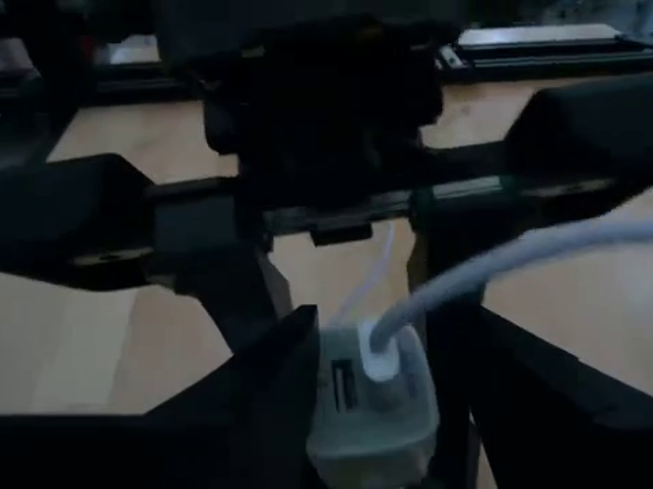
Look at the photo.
**Which sits closer to the camera, the point at (x=212, y=356) or the point at (x=376, y=469), in this frame?**
The point at (x=376, y=469), it seems.

**Which sits closer to the camera, the adapter at (x=370, y=394) or the point at (x=252, y=381), in this frame?**
The point at (x=252, y=381), it seems.

**Which sits closer to the camera, the point at (x=90, y=317) or the point at (x=212, y=188), in this frame?**
The point at (x=212, y=188), it seems.

**Which sits closer to the camera, the point at (x=237, y=228) or the point at (x=180, y=342), in this frame?**
The point at (x=237, y=228), it seems.

**Find the distance between the adapter at (x=370, y=394) and the point at (x=90, y=317).**
Around 24.7 centimeters.

